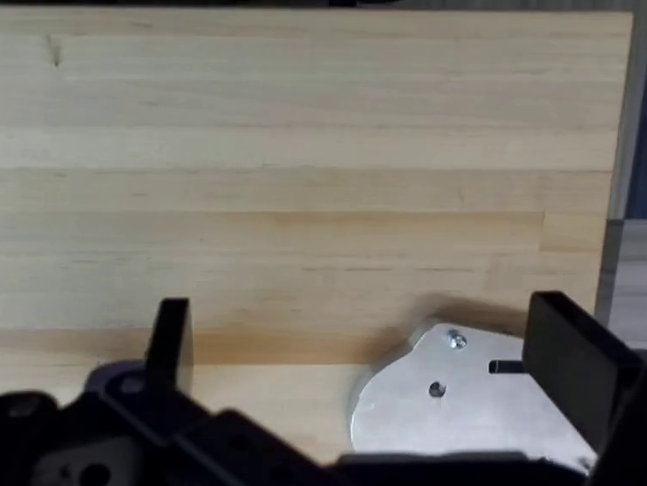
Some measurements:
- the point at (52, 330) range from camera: 0.49 meters
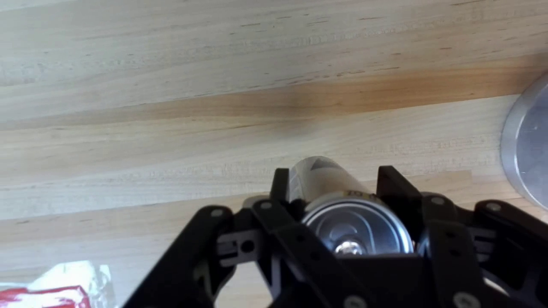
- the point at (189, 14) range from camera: 0.28 meters
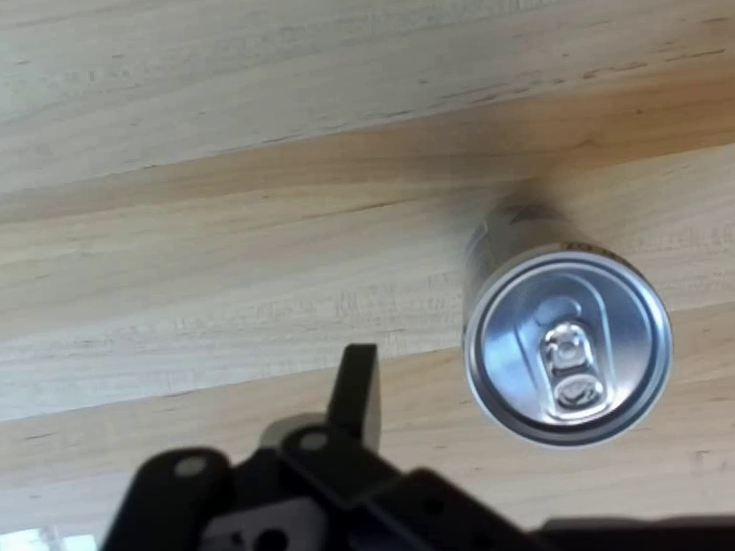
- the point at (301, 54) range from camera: 0.29 meters
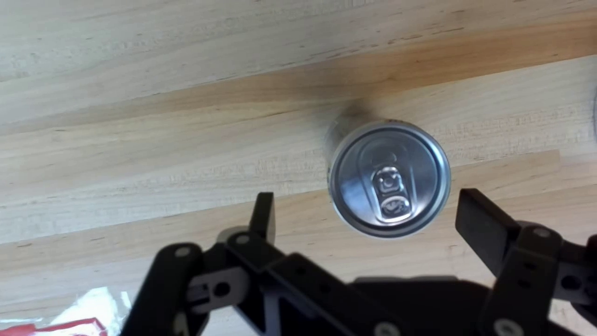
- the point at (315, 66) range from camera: 0.26 meters
